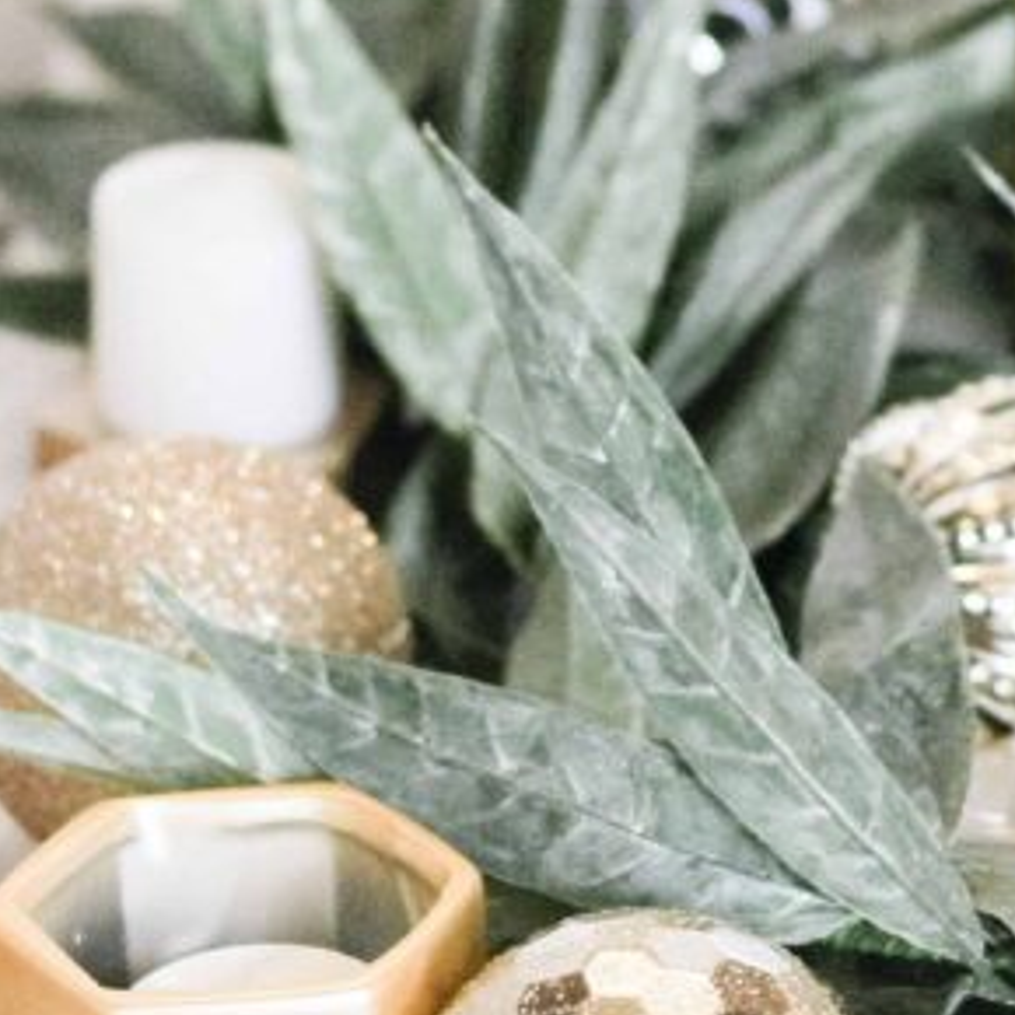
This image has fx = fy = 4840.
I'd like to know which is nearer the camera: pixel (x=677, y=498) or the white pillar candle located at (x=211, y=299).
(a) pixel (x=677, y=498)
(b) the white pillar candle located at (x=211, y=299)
a
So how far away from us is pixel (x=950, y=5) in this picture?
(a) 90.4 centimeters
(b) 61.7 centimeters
a
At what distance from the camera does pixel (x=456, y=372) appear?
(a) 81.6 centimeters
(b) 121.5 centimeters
a
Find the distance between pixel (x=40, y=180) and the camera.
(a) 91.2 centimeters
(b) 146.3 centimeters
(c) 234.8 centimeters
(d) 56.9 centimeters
a
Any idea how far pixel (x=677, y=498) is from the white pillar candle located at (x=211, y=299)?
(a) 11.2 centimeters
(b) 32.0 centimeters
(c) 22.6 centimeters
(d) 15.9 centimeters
d
